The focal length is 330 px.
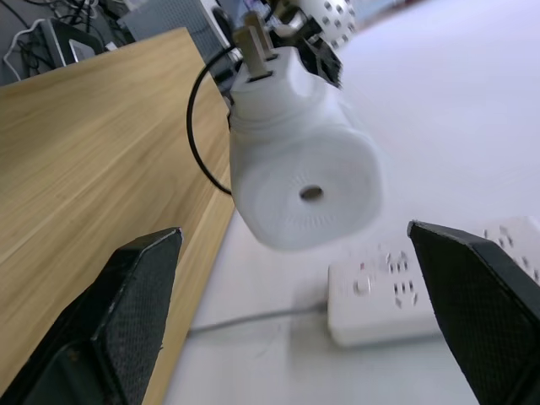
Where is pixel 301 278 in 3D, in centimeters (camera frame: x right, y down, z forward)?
(3.5, 8.5, 36.3)

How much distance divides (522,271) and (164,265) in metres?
0.082

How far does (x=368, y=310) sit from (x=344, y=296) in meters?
0.024

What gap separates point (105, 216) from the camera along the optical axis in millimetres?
305

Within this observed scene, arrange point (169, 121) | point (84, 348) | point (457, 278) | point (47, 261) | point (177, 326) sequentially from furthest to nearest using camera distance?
point (169, 121), point (177, 326), point (47, 261), point (457, 278), point (84, 348)

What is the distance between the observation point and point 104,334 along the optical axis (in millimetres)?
58

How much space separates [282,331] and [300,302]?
0.034m

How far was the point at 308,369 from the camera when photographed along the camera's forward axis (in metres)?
0.274

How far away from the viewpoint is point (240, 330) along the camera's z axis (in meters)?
0.345

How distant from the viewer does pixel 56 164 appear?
0.275 meters

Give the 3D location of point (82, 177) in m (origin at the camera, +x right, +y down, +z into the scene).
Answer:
(-0.168, -0.020, 0.294)

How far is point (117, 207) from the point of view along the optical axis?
1.055ft

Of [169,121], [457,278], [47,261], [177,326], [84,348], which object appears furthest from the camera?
[169,121]

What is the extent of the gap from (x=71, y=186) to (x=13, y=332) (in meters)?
0.120

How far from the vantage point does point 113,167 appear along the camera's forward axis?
33.2 centimetres

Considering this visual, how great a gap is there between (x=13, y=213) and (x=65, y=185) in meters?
0.049

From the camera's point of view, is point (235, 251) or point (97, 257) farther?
point (235, 251)

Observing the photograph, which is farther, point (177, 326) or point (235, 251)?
point (235, 251)

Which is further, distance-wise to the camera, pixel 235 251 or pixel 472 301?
pixel 235 251

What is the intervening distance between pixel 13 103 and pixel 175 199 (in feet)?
0.615

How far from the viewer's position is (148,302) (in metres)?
0.075

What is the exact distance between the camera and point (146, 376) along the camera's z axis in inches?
2.86

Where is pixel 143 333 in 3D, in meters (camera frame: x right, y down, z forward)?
(-0.028, 0.029, 0.072)
